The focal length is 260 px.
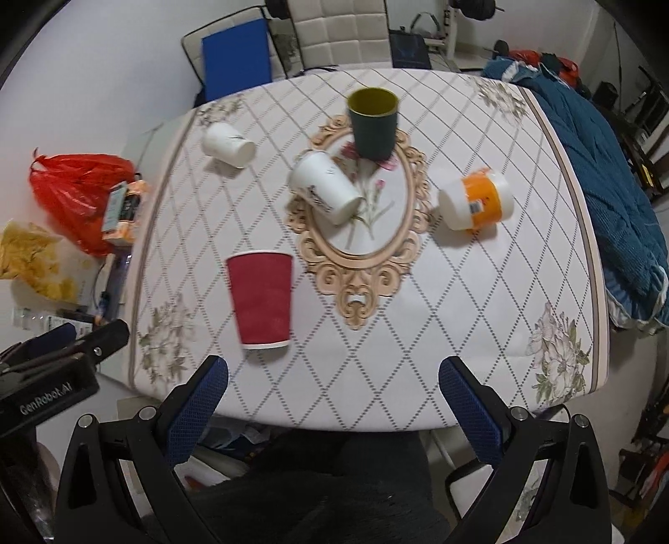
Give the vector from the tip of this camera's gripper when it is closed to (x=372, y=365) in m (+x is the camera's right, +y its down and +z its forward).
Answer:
(0.049, 0.062, 0.174)

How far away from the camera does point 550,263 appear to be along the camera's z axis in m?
0.285

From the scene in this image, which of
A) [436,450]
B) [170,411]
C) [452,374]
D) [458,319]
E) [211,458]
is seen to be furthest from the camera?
[436,450]

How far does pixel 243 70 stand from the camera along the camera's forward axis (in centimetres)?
71.1

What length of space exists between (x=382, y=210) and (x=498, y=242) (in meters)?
0.175

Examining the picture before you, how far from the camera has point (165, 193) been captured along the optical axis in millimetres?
432

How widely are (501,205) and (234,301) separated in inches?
13.49

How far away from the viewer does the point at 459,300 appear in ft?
0.989

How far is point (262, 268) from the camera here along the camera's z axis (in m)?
0.273

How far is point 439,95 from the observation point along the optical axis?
378mm

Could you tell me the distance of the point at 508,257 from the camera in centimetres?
30.0

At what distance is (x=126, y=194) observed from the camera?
1.269 feet

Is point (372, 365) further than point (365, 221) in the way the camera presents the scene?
No

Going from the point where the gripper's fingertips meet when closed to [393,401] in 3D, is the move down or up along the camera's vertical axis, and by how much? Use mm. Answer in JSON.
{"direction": "down", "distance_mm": 107}

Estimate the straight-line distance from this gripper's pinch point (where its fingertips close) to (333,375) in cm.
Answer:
19.4

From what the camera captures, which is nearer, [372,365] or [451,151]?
[372,365]

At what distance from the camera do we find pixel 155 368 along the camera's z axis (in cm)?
35.2

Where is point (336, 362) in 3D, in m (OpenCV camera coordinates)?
(0.005, 0.096, 0.311)

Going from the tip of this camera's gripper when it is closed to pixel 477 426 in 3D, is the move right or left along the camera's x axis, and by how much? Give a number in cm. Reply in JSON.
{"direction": "right", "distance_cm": 5.1}

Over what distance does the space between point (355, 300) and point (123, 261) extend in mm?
476

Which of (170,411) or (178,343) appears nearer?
(170,411)

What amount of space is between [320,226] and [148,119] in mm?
874

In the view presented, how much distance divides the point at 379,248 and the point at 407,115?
26.9 centimetres

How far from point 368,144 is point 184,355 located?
421 millimetres

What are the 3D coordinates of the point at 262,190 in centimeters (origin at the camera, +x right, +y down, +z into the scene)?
(-11.2, -15.0, 38.4)

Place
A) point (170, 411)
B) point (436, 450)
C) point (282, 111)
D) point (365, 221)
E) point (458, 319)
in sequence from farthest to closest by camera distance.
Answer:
point (436, 450)
point (282, 111)
point (365, 221)
point (458, 319)
point (170, 411)

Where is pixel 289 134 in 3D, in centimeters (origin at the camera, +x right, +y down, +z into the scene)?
(-7.6, -26.8, 40.4)
